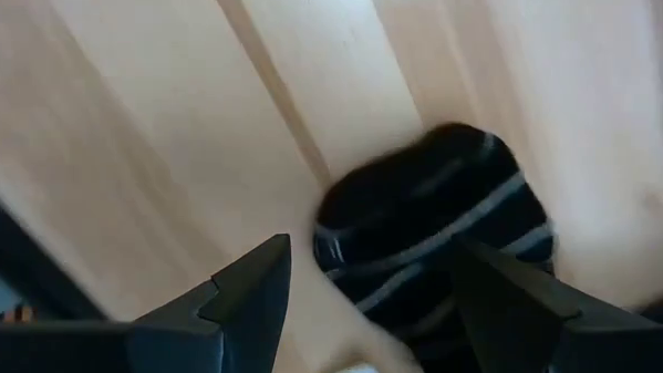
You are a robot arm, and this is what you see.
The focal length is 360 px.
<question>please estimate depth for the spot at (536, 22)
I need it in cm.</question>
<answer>12.0 cm</answer>
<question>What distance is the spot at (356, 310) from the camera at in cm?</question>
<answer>14.8 cm</answer>
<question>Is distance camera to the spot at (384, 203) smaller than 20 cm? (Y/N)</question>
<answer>Y</answer>
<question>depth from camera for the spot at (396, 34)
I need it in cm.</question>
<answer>11.7 cm</answer>
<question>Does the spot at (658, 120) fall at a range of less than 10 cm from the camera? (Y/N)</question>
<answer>N</answer>
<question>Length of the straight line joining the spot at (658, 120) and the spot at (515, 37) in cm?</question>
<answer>6.9 cm</answer>
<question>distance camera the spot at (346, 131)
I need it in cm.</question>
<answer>12.5 cm</answer>
